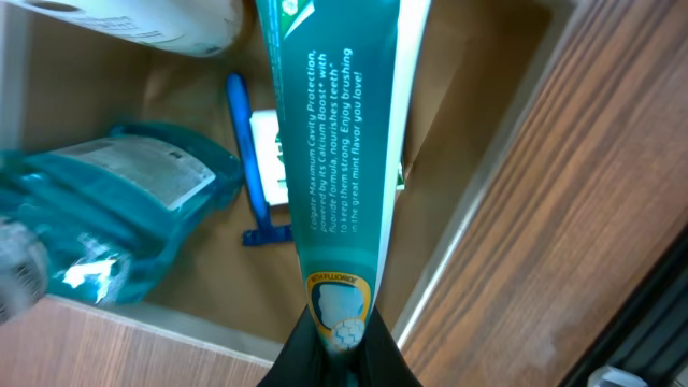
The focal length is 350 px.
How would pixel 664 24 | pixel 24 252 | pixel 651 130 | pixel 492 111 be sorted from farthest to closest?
pixel 651 130, pixel 664 24, pixel 492 111, pixel 24 252

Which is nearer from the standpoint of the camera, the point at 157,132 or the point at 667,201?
the point at 157,132

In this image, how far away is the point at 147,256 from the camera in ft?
0.409

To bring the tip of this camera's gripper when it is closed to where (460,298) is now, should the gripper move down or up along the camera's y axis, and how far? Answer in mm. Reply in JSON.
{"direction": "down", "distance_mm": 48}

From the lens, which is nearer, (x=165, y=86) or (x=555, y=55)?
(x=555, y=55)

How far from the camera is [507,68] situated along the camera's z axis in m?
0.152

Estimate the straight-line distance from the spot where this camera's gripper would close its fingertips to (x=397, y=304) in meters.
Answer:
0.089

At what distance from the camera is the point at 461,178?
0.154 meters

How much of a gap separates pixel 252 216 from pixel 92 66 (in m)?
0.124

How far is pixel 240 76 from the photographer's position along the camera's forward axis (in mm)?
211

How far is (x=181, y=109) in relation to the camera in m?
0.225

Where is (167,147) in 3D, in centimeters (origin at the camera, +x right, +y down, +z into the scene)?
(-9.4, -2.5, 18.3)

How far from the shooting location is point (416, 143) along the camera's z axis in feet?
0.760

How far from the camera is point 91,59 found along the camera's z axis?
16.3 centimetres

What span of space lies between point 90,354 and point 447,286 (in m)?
0.301

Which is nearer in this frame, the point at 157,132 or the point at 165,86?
the point at 157,132

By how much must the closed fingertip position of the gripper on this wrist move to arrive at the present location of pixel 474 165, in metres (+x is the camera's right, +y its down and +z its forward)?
(0.056, -0.046, 0.051)

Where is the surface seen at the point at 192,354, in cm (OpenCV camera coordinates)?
(-12.7, 13.4, 29.1)

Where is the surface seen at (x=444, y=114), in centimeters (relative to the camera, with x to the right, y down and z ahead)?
(6.3, -5.0, 21.9)

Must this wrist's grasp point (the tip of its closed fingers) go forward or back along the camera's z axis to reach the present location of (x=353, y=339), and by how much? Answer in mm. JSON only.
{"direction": "back", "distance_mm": 24}

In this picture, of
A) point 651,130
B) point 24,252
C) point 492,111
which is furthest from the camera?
point 651,130

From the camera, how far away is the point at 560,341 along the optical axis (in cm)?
28.7

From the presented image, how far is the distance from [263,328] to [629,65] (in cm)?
27.2

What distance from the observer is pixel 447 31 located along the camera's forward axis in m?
0.210

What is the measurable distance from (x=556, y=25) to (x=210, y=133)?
0.646 ft

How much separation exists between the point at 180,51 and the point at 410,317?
0.521 feet

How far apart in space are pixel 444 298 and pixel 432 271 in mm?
138
